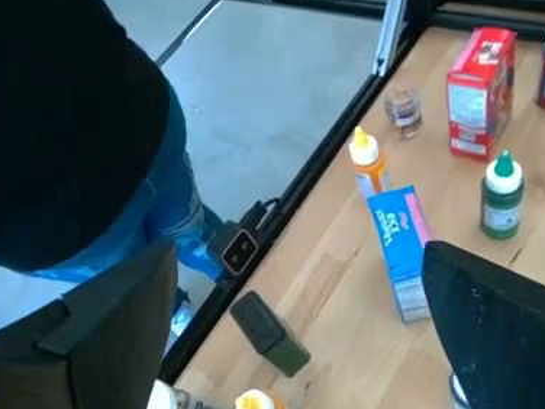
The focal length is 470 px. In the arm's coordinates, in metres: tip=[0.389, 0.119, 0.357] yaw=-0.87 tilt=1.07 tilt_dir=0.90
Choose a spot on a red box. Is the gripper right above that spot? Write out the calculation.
Red box: pixel (480, 77)
Where the gripper would land: below the image
Gap right in the image ~ 0.117 m
Gap up in the image ~ 0.292 m
Image right, in the arm's axes = (cos(yaw), sin(yaw)) = (cos(-0.87), sin(-0.87)) = (0.645, -0.764)
Image up, in the arm's axes = (-sin(yaw), cos(yaw)) = (0.764, 0.645)
Move = gap right * image right + gap up * image up = 0.117 * (0.645, -0.764) + 0.292 * (0.764, 0.645) = (0.299, 0.099) m
Target = tip + move = (0.389, 0.119) + (0.299, 0.099) = (0.688, 0.218) m
Distance to move = sqrt(0.299**2 + 0.099**2) = 0.315 m
Lined up (within 0.02 m)? 0.315 >= 0.02, so no
